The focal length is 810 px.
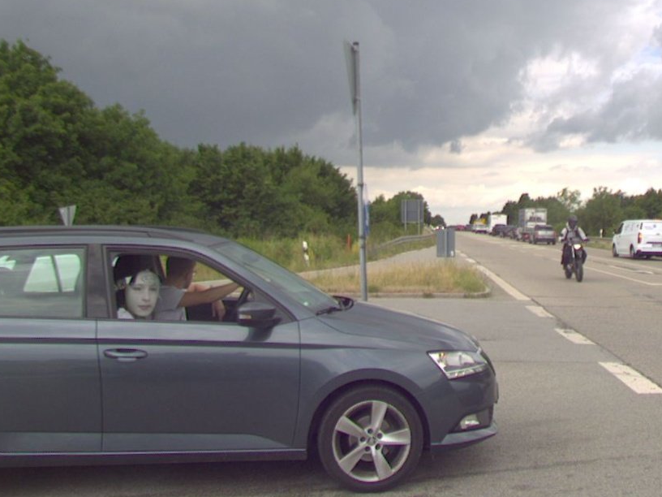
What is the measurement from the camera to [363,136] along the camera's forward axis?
8660 mm

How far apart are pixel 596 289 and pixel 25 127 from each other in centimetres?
2664

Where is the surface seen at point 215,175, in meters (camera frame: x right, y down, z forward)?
(-6.22, -3.91, 45.65)

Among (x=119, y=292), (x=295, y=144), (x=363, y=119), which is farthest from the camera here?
(x=295, y=144)

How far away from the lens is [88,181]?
38.6 m

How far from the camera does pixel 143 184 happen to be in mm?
38967

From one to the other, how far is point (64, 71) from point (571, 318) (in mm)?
32021

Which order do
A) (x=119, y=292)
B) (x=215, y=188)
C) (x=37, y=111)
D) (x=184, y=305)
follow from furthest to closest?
1. (x=215, y=188)
2. (x=37, y=111)
3. (x=184, y=305)
4. (x=119, y=292)

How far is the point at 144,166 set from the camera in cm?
3873

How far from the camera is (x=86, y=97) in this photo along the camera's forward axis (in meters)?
38.6

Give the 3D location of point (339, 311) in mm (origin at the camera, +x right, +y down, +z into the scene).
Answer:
(63, 358, 4834)

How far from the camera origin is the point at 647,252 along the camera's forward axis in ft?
117

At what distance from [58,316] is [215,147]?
41.4 m

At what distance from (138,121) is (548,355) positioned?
34.0m

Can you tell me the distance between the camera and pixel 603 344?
31.9ft

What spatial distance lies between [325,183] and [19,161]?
25762mm

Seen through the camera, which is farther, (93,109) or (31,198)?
(93,109)

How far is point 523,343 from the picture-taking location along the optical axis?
9942 millimetres

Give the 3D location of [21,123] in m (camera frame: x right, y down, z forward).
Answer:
(-12.59, -5.04, 35.15)

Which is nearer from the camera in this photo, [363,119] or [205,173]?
[363,119]

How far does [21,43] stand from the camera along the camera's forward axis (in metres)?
37.8

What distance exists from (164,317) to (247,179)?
40569mm

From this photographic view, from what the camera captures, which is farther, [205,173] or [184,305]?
[205,173]
